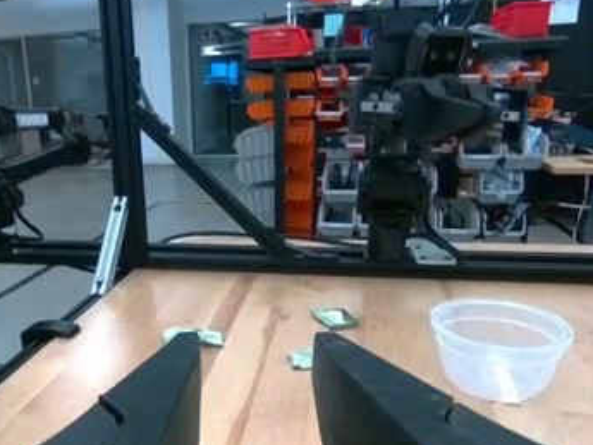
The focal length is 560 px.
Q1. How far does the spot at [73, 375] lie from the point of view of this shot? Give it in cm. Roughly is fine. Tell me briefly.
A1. The spot at [73, 375] sits 48cm from the camera.

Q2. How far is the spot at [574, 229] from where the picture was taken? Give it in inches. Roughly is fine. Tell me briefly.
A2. Measured from the camera, the spot at [574, 229] is 124in away.

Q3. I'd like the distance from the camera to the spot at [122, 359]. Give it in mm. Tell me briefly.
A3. Looking through the camera, the spot at [122, 359] is about 518mm away.

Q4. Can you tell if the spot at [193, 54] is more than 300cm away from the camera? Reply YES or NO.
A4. YES

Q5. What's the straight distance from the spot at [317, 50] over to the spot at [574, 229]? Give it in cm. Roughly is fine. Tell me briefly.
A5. The real-world distance between the spot at [317, 50] and the spot at [574, 229] is approximately 161cm.

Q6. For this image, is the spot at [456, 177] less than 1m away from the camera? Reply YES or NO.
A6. NO

